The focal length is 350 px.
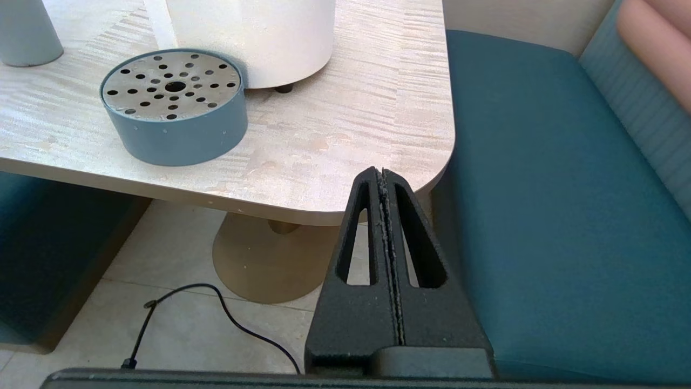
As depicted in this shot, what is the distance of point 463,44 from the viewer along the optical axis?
112.8 centimetres

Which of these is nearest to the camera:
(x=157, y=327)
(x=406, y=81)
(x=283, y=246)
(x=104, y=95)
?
(x=104, y=95)

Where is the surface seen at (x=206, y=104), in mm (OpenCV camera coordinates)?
(-119, -76, 295)

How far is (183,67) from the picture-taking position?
33.5cm

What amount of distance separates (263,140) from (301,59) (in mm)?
108

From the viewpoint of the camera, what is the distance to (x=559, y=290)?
0.57 metres

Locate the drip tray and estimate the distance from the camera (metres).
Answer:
[174, 106], 0.292 metres

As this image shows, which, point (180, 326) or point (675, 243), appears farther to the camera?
point (180, 326)

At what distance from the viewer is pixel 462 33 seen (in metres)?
1.18

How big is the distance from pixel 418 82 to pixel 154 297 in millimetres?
882

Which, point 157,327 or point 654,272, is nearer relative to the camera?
point 654,272

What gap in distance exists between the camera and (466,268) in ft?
2.00

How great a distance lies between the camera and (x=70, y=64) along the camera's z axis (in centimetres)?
40.8

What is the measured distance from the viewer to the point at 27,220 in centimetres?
67.8

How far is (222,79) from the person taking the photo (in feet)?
1.07

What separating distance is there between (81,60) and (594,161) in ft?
3.14

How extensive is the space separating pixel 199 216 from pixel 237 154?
0.87 m

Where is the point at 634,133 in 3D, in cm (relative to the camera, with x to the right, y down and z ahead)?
(74.6, -15.7, 88.9)

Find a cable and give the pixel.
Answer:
(228,313)
